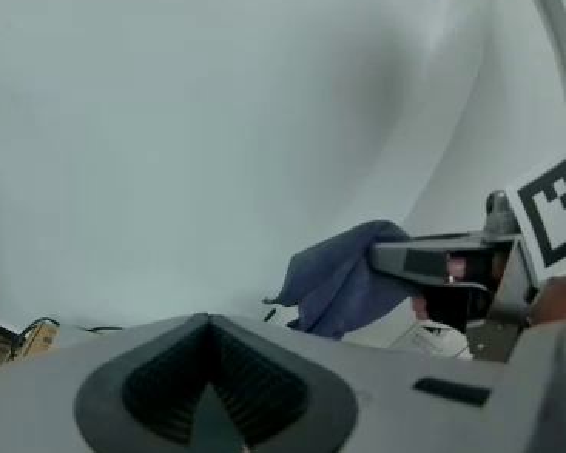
Input: What depth does the camera see the spot at pixel (11, 225) at? Reply in plain English.
Output: The spot at pixel (11, 225) is at a depth of 266 millimetres.
Input: What depth does the camera see the spot at pixel (164, 168) at? Reply in plain English.
Output: The spot at pixel (164, 168) is at a depth of 327 millimetres.
Input: What depth does the camera see the spot at pixel (353, 194) at? Reply in plain English.
Output: The spot at pixel (353, 194) is at a depth of 459 millimetres.
